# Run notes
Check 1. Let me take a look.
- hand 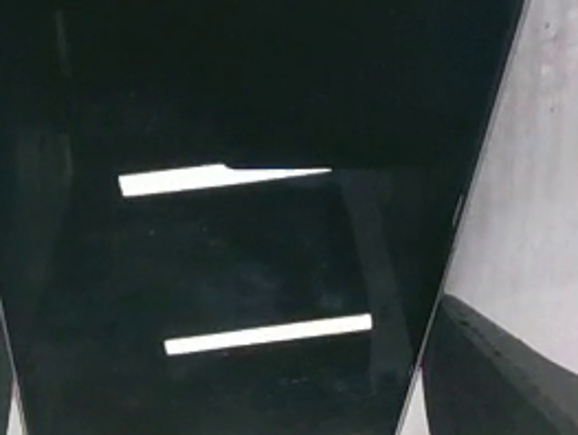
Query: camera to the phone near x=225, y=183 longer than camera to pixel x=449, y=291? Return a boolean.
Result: False
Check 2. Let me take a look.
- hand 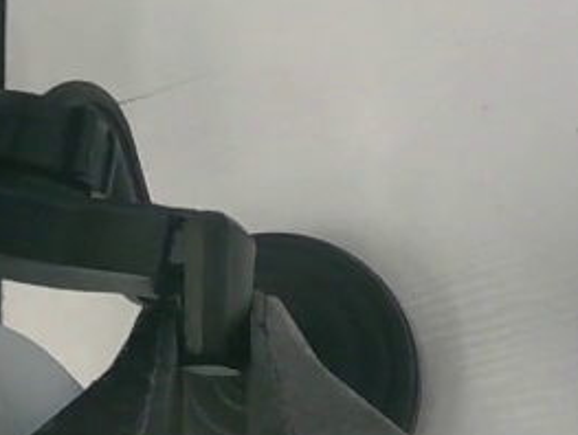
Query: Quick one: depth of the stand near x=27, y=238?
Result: 12.8 centimetres
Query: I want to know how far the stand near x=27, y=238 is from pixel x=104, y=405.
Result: 4.2 centimetres
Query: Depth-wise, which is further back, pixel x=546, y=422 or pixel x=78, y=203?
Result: Pixel x=546, y=422
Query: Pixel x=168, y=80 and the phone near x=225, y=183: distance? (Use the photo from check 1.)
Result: 1.8 centimetres
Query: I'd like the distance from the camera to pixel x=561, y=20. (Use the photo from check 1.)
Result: 11.9 centimetres
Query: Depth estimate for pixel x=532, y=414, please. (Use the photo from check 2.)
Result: 30.7 centimetres
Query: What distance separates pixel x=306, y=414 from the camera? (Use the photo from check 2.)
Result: 9.3 centimetres
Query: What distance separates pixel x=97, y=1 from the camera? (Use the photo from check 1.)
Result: 10.5 centimetres
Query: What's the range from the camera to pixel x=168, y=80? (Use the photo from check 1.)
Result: 11.3 centimetres
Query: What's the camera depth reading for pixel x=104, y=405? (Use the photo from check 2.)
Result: 9.5 centimetres
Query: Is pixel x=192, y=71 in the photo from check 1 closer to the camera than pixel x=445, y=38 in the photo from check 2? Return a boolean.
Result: True
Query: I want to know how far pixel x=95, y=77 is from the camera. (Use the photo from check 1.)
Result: 11.2 centimetres
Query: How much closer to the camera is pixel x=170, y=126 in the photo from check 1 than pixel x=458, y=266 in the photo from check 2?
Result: 21.8 centimetres
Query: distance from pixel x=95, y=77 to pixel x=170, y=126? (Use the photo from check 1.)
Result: 1.2 centimetres
